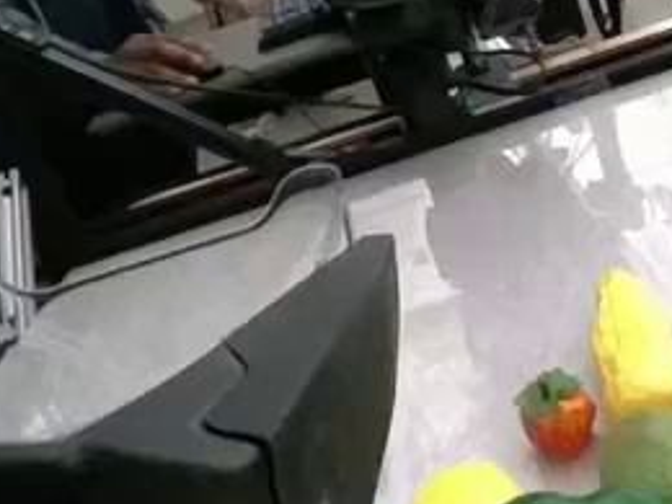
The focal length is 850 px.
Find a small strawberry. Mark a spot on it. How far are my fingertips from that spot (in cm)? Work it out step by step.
Where the fingertips would meet: pixel (547, 281), depth ≈ 10.9 cm
Small strawberry: pixel (554, 407), depth ≈ 35.2 cm
Forward = object depth − fingertip depth = 35.2 − 10.9 = 24.3 cm
Right of the fingertips ≈ 2.7 cm
Down from the fingertips ≈ 9.4 cm
Distance = √(forward² + right² + down²) = √(24.3² + 2.7² + 9.4²) = 26.2 cm
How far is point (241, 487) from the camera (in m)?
0.05
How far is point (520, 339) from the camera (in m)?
0.45
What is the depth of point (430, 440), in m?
0.39
